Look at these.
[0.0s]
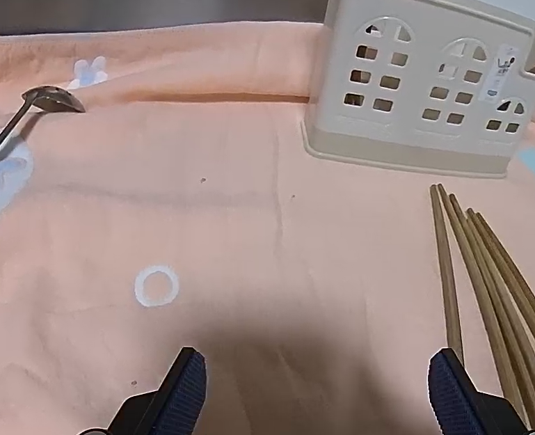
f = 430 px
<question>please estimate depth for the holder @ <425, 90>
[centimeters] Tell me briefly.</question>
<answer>The holder @ <425, 90> sits about 29.3 cm away.</answer>
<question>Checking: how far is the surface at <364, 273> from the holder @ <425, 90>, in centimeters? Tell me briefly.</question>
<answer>That's roughly 14.8 cm.</answer>
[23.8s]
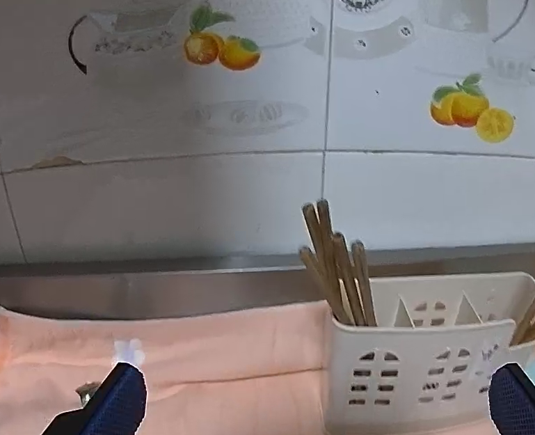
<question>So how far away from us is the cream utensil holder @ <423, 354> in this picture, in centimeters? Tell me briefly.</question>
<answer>About 30.4 cm from the camera.</answer>
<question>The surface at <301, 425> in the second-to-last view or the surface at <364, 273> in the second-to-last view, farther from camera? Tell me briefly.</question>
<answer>The surface at <364, 273> in the second-to-last view is further.</answer>
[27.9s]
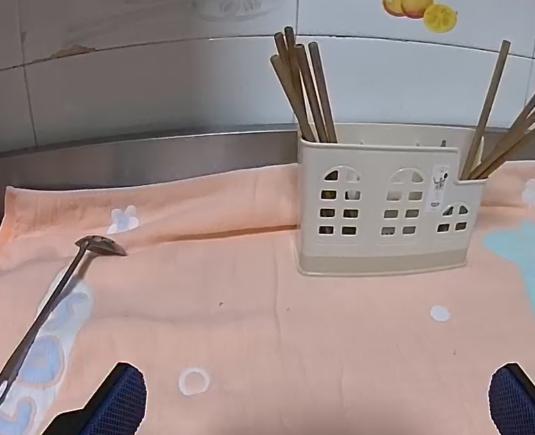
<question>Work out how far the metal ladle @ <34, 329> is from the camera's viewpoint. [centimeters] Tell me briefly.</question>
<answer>Approximately 34.6 cm.</answer>
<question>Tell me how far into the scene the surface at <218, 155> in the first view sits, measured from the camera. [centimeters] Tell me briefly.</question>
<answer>Maybe 32.0 cm.</answer>
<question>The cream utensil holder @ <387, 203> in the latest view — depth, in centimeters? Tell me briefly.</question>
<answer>Roughly 39.7 cm.</answer>
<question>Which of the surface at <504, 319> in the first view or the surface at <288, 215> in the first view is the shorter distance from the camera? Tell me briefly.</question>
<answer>It's the surface at <504, 319> in the first view.</answer>
